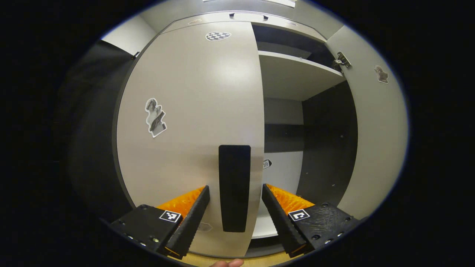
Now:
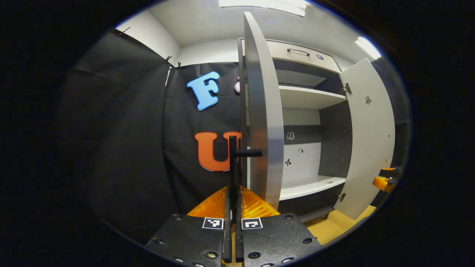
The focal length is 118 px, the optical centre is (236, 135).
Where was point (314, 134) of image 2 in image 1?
[293, 138]
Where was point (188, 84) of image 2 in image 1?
hidden
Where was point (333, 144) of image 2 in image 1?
[321, 155]
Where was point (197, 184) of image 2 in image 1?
hidden
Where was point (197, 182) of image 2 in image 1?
hidden
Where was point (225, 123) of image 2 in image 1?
hidden
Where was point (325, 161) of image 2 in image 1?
[307, 179]
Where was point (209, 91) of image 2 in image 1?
hidden
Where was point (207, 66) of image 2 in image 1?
hidden
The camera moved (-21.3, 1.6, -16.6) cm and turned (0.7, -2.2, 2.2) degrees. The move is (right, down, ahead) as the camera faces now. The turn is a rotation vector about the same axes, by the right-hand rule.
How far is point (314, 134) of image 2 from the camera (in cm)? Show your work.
Match in image 1: (293, 138)
Lens distortion: too large to triangulate
Estimated depth ≈ 57.4 cm
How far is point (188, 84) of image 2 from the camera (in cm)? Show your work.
Match in image 1: hidden, so can't triangulate
Estimated depth ≈ 71.0 cm
